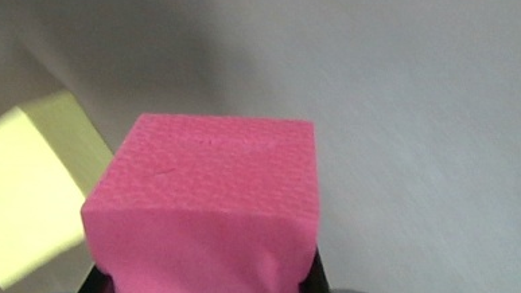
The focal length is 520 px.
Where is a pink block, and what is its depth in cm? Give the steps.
Pixel: (202, 213)
Edge pixels: (92, 252), (314, 252)
Span in the image = 314 - 92 = 222 px
Real span ≈ 5.4 cm
Depth = focal length * real span / span in the image = 520 * 5.4 / 222 = 12.6 cm
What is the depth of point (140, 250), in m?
0.127
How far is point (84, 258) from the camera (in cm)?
29.8
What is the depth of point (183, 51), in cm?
28.3
